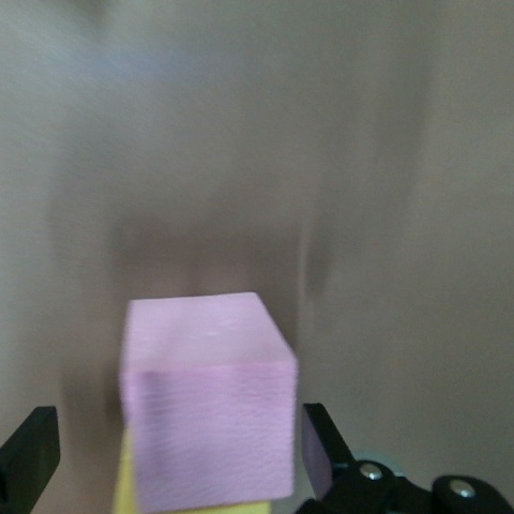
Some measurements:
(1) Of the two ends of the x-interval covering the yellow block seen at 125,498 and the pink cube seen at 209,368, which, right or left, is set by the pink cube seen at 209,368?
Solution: Right.
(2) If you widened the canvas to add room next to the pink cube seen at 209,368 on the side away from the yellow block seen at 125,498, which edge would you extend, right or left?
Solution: Right.
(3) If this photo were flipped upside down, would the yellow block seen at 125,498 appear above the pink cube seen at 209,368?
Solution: Yes.
